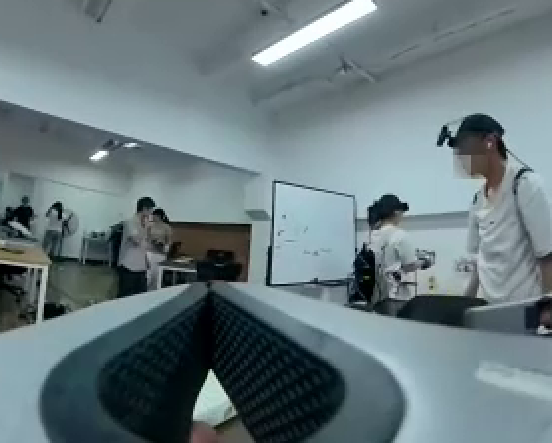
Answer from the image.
(1) Estimate the camera's range to the spot at pixel 112,203.
A) 2.84 m B) 4.78 m
Solution: B) 4.78 m
(2) Is the spot at pixel 257,227 more distant from the camera than 3 m?
A) Yes B) No
Solution: A) Yes
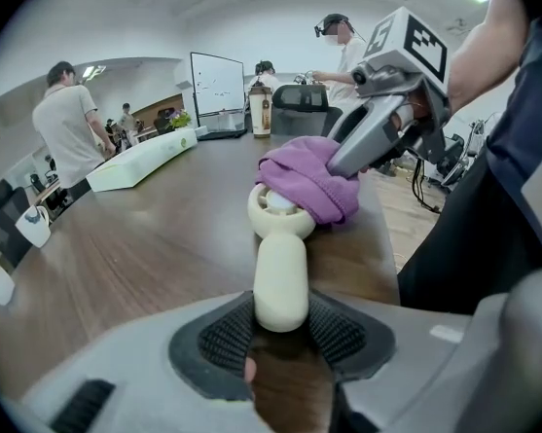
(3) Estimate the camera's range to the spot at pixel 332,323.
A) 0.06 m B) 0.03 m
Solution: A) 0.06 m
(4) Is the spot at pixel 273,109 more distant from the camera than 1.2 m?
A) No B) Yes
Solution: A) No
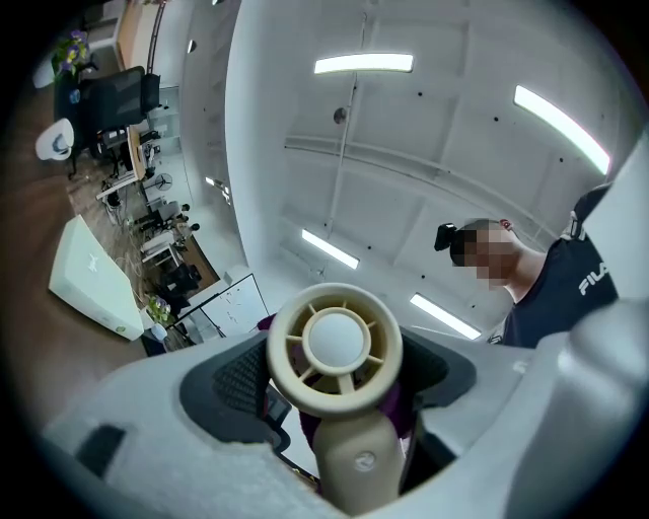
(5) Estimate the camera's range to the spot at pixel 436,144.
A) 1.52 m B) 0.71 m
Solution: A) 1.52 m
(6) Is the spot at pixel 370,361 more distant from the camera than 0.1 m?
A) Yes B) No
Solution: B) No
